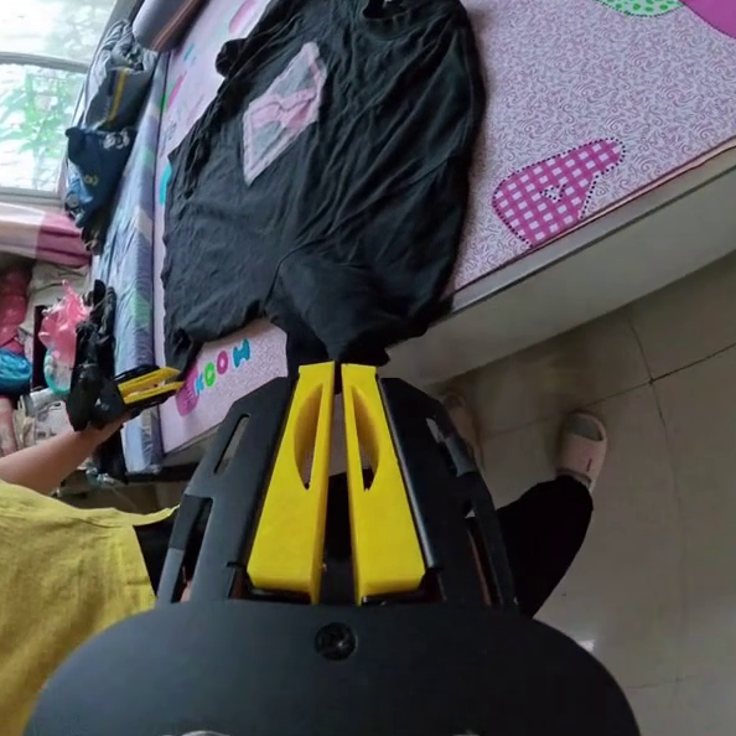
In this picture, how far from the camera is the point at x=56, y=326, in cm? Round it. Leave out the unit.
112
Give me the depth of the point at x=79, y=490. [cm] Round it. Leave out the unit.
135
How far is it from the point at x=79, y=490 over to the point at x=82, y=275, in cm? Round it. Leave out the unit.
143
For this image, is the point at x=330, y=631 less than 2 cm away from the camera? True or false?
false
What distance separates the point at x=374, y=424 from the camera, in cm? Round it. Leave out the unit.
9
